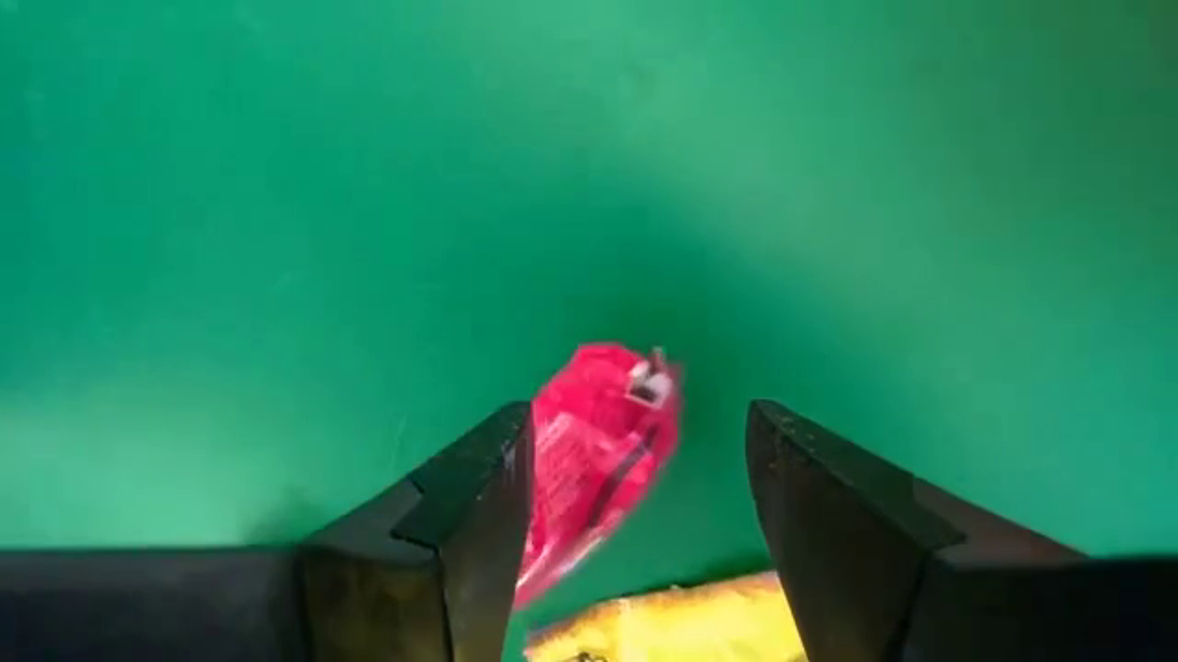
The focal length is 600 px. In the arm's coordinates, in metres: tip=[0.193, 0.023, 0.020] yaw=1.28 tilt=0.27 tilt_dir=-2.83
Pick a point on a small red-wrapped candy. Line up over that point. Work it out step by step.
Small red-wrapped candy: pixel (599, 451)
Spot straight below the gripper: (650, 400)
Error right in the image ≈ -0.009 m
Error up in the image ≈ -0.010 m
Image right, in the arm's axes = (cos(yaw), sin(yaw)) = (cos(1.28), sin(1.28)) = (0.287, 0.958)
Image up, in the arm's axes = (-sin(yaw), cos(yaw)) = (-0.958, 0.287)
Move = error right × image right + error up × image up = -0.009 × (0.287, 0.958) + (-0.010) × (-0.958, 0.287) = (0.007, -0.011) m
New position = tip + move = (0.193, 0.023) + (0.007, -0.011) = (0.200, 0.012) m
Distance to move = √(0.007² + (-0.011)²) = 0.013 m
Lined up before moving (within 0.02 m)? 0.013 < 0.02, so yes
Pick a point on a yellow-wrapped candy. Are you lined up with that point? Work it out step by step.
Yellow-wrapped candy: pixel (672, 622)
Spot straight below the gripper: (650, 400)
Error right in the image ≈ 0.007 m
Error up in the image ≈ -0.053 m
Image right, in the arm's axes = (cos(yaw), sin(yaw)) = (cos(1.28), sin(1.28)) = (0.287, 0.958)
Image up, in the arm's axes = (-sin(yaw), cos(yaw)) = (-0.958, 0.287)
Move = error right × image right + error up × image up = 0.007 × (0.287, 0.958) + (-0.053) × (-0.958, 0.287) = (0.053, -0.009) m
New position = tip + move = (0.193, 0.023) + (0.053, -0.009) = (0.246, 0.014) m
Distance to move = √(0.053² + (-0.009)²) = 0.054 m
Lined up (within 0.02 m)? 0.054 ≥ 0.02, so no
